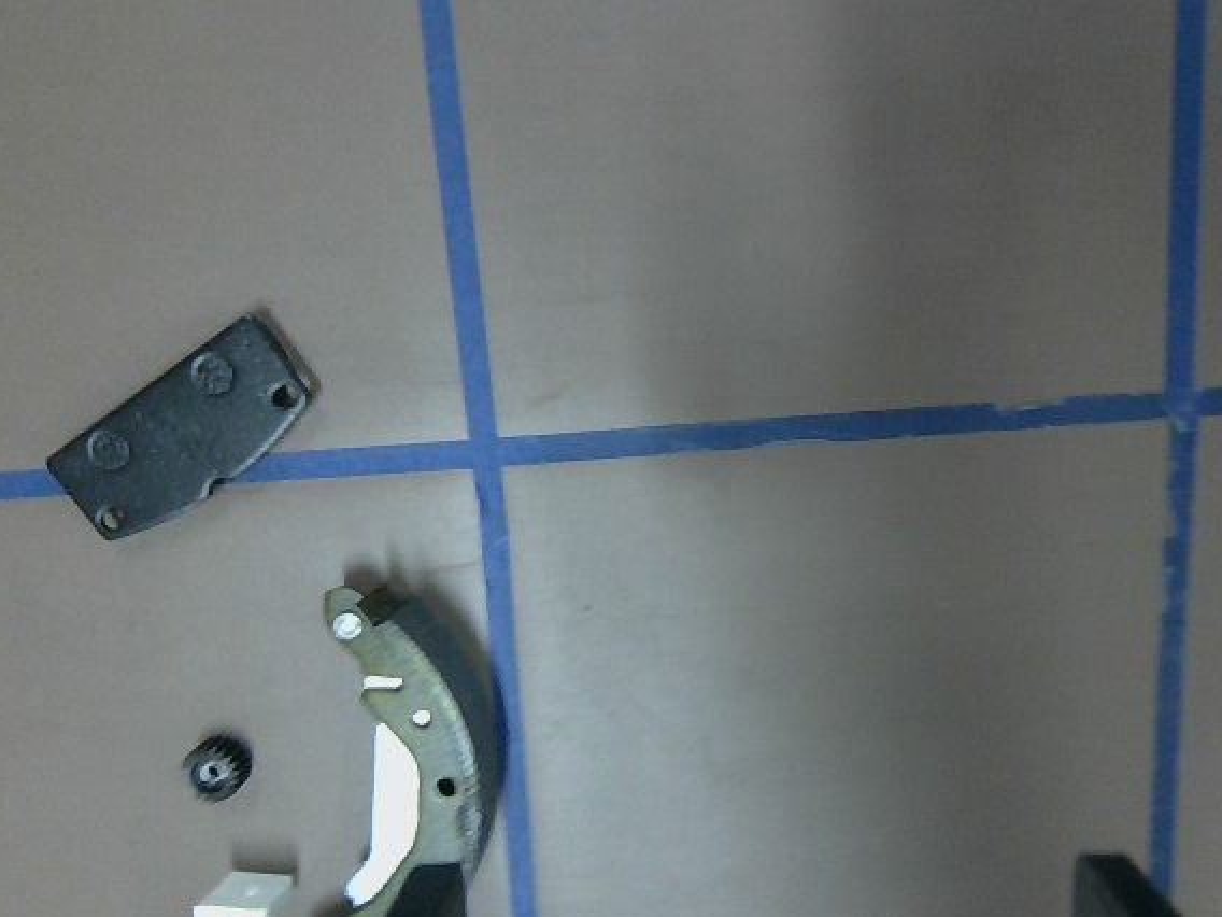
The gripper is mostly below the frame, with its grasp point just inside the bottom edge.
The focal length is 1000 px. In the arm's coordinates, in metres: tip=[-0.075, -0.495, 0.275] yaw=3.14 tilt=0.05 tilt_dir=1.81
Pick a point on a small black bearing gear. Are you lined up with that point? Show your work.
Small black bearing gear: pixel (218, 765)
Spot straight below the gripper: (712, 588)
Gap right in the image ≈ -0.183 m
Gap up in the image ≈ -0.062 m
Image right, in the arm's axes = (cos(yaw), sin(yaw)) = (cos(3.14), sin(3.14)) = (-1.000, 0.002)
Image up, in the arm's axes = (-sin(yaw), cos(yaw)) = (-0.002, -1.000)
Move = gap right × image right + gap up × image up = -0.183 × (-1.000, 0.002) + (-0.062) × (-0.002, -1.000) = (0.183, 0.062) m
Goal = tip + move = (-0.075, -0.495) + (0.183, 0.062) = (0.108, -0.433) m
Length of the move = √(0.183² + 0.062²) = 0.193 m
Lined up (within 0.02 m)? 0.193 ≥ 0.02, so no
